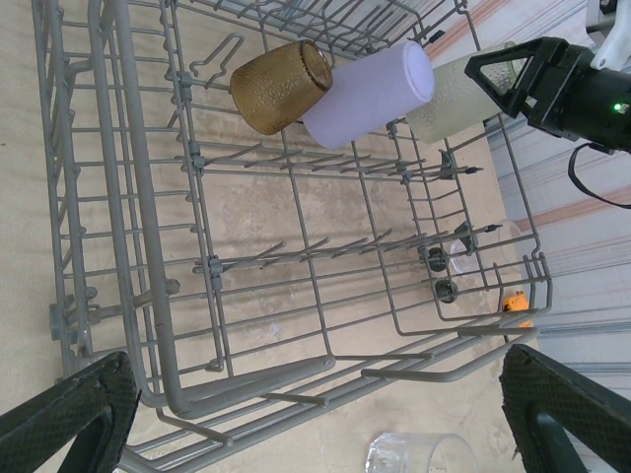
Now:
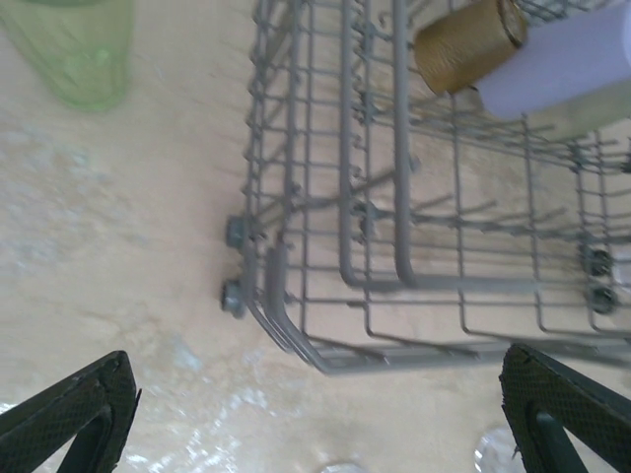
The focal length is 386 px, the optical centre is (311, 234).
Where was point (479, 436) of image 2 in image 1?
[367, 448]
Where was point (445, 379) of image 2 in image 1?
hidden
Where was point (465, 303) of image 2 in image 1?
[327, 329]
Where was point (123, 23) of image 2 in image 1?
out of view
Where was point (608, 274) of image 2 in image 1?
[446, 267]
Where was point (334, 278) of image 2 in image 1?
[192, 338]
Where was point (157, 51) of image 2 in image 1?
out of view
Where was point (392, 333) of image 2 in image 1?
hidden
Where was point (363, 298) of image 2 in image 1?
[226, 350]
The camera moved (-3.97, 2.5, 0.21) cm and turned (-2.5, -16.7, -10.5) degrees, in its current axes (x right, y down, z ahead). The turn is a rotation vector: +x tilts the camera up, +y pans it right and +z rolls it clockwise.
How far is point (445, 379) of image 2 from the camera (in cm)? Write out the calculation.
Match in image 1: hidden, so can't triangulate
Estimated depth ≈ 39.6 cm
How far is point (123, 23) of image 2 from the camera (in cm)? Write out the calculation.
Match in image 1: out of view, so can't triangulate
Estimated depth ≈ 22.3 cm
